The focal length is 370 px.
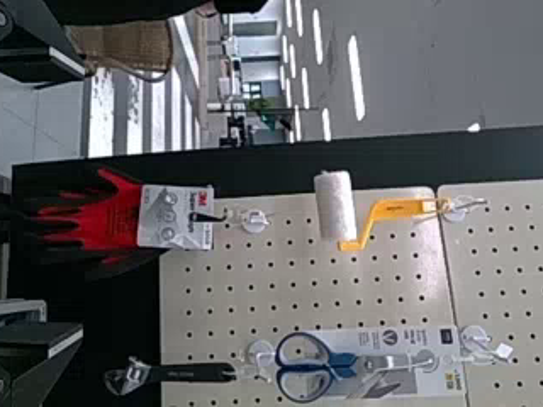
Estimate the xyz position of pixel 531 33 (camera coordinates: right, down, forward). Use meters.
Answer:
(1.539, -1.011, 2.222)

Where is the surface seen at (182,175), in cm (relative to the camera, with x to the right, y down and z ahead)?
(-13.6, -4.3, 55.3)

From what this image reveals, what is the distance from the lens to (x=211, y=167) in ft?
1.840

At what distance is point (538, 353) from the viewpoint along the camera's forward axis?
19.65 inches

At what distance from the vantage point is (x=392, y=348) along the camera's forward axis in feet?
1.367

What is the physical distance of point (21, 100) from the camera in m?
1.777

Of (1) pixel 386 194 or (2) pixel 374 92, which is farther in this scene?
(2) pixel 374 92

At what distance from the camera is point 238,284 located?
0.509 meters

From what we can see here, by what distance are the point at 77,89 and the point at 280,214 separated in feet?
7.851

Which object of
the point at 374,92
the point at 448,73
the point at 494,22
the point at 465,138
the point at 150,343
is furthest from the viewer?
the point at 374,92

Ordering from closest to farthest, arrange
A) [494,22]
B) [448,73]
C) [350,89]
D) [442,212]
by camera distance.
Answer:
1. [442,212]
2. [494,22]
3. [448,73]
4. [350,89]

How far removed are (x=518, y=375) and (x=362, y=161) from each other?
353mm

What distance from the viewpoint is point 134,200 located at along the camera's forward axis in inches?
17.60

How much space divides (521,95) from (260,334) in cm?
249.9

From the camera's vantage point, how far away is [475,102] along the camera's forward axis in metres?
2.664

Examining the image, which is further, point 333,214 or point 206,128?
point 206,128

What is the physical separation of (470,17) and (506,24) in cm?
39.2

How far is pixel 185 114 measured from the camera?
6.000 m

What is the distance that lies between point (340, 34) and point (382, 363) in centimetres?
555.8

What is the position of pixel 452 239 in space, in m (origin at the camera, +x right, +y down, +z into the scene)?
(0.253, 0.051, 0.526)

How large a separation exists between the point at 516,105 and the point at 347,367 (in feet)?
8.232

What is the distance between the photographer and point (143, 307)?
1.656 ft
